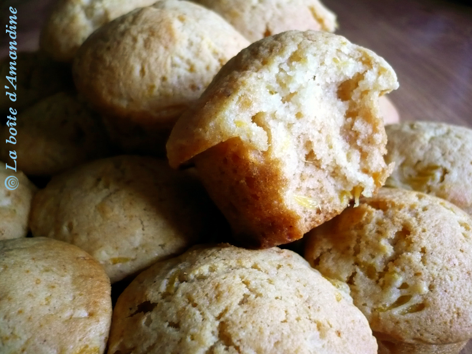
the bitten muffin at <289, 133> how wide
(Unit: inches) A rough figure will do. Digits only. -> 2
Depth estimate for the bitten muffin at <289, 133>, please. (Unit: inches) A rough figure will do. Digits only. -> 6
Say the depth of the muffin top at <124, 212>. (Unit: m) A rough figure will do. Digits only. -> 0.18
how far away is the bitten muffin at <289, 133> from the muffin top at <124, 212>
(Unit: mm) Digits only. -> 53
